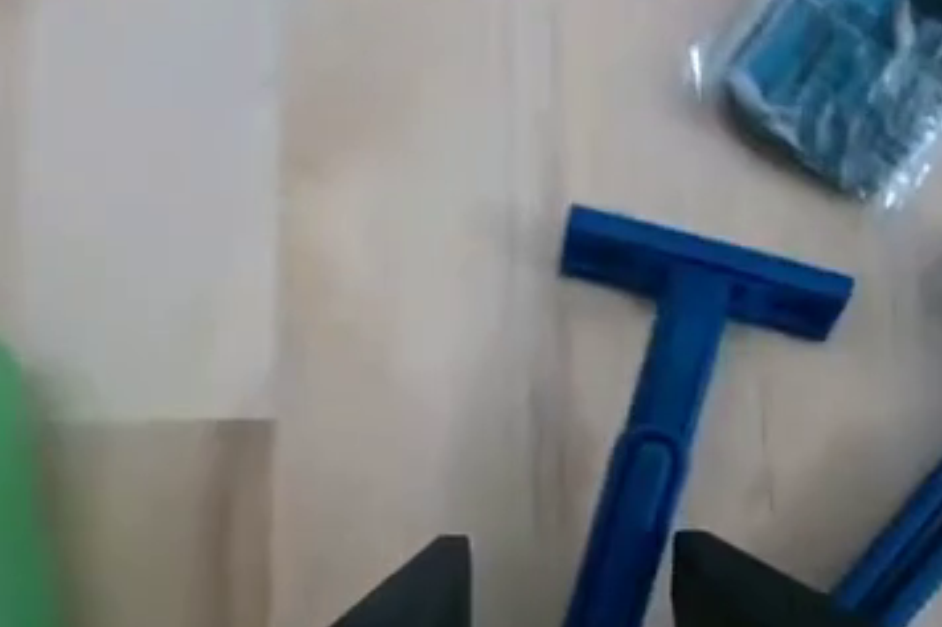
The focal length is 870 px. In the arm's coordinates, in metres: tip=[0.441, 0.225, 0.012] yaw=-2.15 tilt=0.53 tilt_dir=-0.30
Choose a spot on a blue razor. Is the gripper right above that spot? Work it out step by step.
Blue razor: at (660, 472)
Where the gripper would land: (590, 566)
Error right in the image ≈ 0.008 m
Error up in the image ≈ 0.011 m
Image right, in the arm's axes = (cos(yaw), sin(yaw)) = (cos(-2.15), sin(-2.15)) = (-0.547, -0.837)
Image up, in the arm's axes = (-sin(yaw), cos(yaw)) = (0.837, -0.547)
Move = error right · image right + error up · image up = 0.008 · (-0.547, -0.837) + 0.011 · (0.837, -0.547) = (0.005, -0.013) m
Goal = tip + move = (0.441, 0.225) + (0.005, -0.013) = (0.446, 0.212) m
Length of the move = √(0.005² + (-0.013)²) = 0.014 m
Lined up (within 0.02 m)? 0.014 < 0.02, so yes
